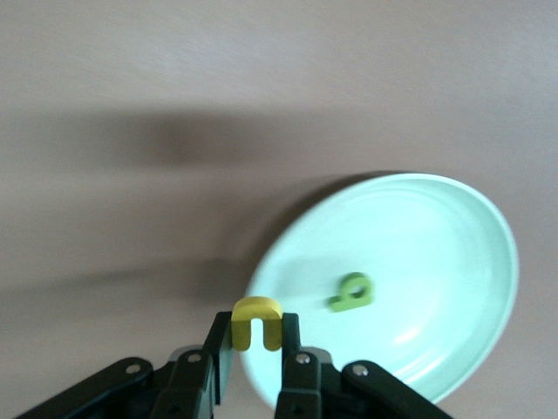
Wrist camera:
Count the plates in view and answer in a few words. One plate
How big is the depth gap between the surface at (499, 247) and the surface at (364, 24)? 1.9 inches.
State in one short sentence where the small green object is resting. The small green object is on the plate.
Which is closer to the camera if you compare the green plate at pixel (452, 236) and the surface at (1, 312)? The surface at (1, 312).
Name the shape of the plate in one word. Round
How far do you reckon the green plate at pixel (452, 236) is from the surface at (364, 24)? 6.2 inches.
